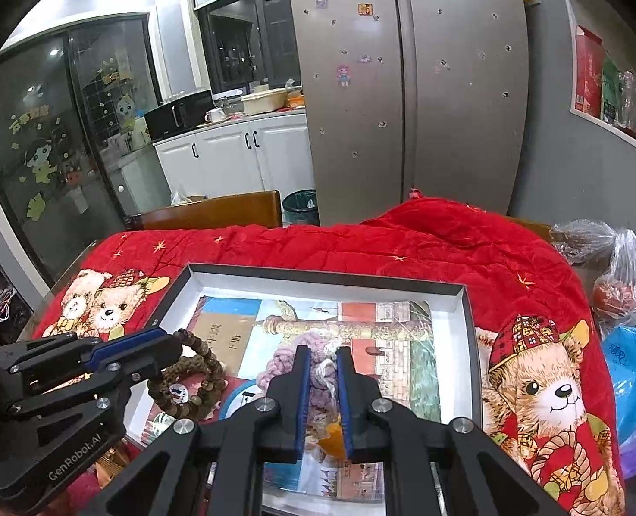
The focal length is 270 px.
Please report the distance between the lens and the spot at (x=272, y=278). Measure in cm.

About 27.8cm.

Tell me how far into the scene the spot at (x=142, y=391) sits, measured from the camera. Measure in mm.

About 200mm.

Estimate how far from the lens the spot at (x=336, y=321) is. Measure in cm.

About 24.8cm.

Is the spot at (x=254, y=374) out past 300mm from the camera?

No.

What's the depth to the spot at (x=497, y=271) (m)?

About 0.265m.

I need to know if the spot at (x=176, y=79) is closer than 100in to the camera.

Yes.

